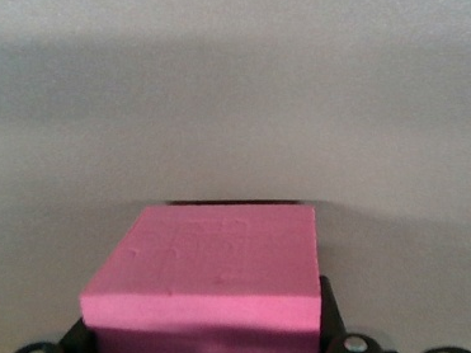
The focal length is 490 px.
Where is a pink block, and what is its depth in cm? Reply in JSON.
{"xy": [201, 309], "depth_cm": 11.2}
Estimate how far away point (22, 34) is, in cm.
17.7
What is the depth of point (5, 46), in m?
0.178
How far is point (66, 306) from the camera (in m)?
0.200
